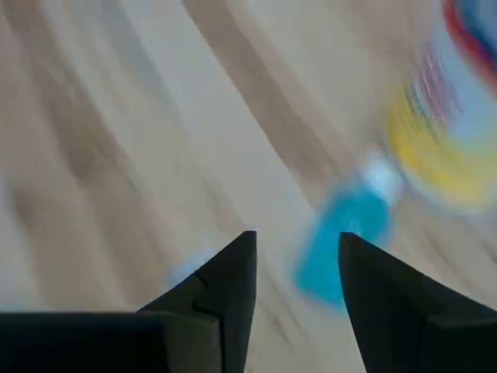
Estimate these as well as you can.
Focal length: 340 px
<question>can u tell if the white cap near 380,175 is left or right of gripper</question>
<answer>Right</answer>
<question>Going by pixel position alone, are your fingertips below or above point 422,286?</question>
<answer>Above</answer>
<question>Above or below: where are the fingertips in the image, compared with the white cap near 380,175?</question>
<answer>Below</answer>
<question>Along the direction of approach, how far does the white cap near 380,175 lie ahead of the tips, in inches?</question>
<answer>4.4 in</answer>
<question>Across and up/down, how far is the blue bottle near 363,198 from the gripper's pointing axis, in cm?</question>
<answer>5.2 cm right, then 2.6 cm down</answer>
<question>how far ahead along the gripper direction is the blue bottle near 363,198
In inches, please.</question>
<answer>4.1 in</answer>
